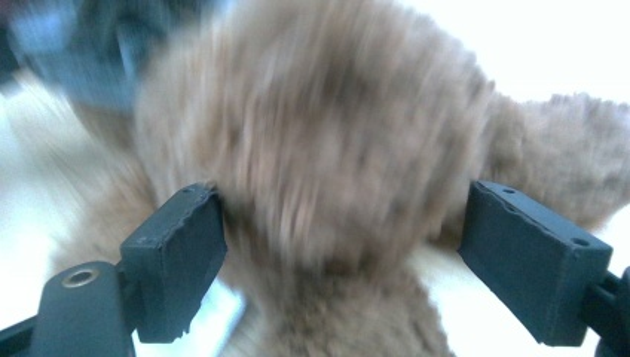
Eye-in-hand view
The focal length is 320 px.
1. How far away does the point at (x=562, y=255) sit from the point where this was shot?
Estimated at 7.0 cm.
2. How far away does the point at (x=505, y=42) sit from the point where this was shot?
Estimated at 31.1 cm.
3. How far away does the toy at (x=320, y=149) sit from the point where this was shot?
Estimated at 9.2 cm.
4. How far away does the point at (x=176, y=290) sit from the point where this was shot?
Estimated at 7.6 cm.
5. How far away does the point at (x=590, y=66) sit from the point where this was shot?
Estimated at 26.6 cm.
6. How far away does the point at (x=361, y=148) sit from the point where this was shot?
Estimated at 9.3 cm.
